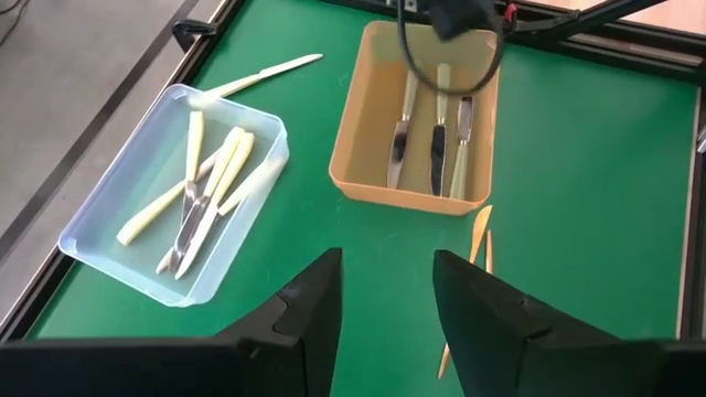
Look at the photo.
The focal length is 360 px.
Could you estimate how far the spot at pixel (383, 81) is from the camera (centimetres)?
It's roughly 54.1cm from the lens.
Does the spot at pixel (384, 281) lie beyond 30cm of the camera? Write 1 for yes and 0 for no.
1
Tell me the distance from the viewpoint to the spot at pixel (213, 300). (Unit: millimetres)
Roughly 444mm.
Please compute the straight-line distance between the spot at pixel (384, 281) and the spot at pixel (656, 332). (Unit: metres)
My estimate is 0.308m.
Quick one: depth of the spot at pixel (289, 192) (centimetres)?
About 48.9cm.
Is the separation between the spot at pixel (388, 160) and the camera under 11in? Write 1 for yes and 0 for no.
0
